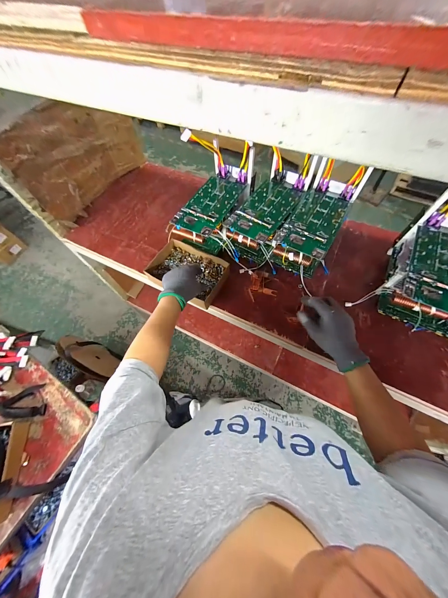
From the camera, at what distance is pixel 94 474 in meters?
0.201

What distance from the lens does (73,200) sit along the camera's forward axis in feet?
2.388

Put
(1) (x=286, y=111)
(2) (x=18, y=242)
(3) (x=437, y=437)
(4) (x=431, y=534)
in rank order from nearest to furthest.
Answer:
(1) (x=286, y=111)
(4) (x=431, y=534)
(3) (x=437, y=437)
(2) (x=18, y=242)

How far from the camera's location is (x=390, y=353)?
1.625ft

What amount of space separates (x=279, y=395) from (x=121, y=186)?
4.610 feet

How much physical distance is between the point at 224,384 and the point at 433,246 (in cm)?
121.5

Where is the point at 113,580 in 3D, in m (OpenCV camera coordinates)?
(-0.074, 0.188, 0.138)

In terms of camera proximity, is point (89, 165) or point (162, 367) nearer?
point (162, 367)

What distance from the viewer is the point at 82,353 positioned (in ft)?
3.794

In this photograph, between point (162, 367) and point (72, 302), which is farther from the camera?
point (72, 302)

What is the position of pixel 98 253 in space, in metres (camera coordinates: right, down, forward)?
(-0.420, -0.153, 0.690)

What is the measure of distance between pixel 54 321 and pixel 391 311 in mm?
2121

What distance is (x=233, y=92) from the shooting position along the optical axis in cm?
16.2

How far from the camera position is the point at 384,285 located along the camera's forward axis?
0.540 m

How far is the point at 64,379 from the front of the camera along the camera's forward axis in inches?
43.01

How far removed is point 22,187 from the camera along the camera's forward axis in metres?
0.589

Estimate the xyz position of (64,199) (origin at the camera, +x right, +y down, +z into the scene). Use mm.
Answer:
(-539, -337, 698)

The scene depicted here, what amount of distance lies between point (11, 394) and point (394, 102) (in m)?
1.028

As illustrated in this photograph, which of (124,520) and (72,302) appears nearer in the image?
(124,520)

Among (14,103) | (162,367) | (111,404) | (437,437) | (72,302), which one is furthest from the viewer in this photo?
(72,302)

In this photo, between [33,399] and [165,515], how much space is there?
0.729 meters

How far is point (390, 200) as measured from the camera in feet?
6.815

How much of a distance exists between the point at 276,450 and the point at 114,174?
105.6 cm
